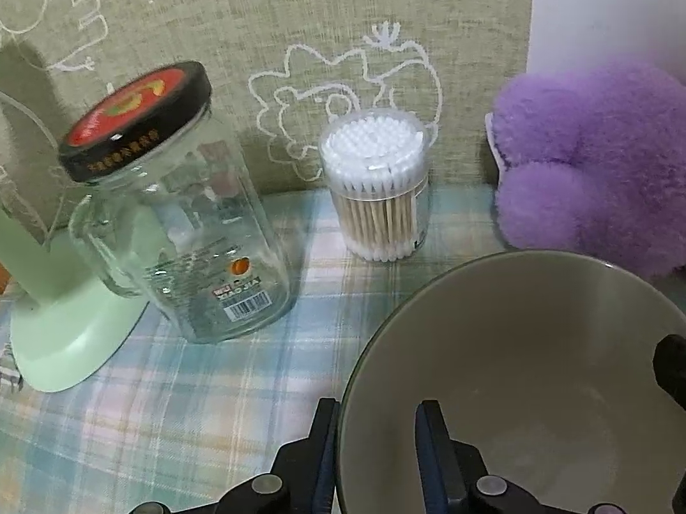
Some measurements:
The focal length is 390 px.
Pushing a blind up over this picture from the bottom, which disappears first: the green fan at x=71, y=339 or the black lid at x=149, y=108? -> the green fan
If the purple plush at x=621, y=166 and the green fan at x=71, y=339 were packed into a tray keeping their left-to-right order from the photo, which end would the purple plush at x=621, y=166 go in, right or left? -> right
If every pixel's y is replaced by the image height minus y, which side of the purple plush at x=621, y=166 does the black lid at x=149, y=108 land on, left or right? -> left
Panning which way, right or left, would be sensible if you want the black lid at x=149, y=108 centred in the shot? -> left
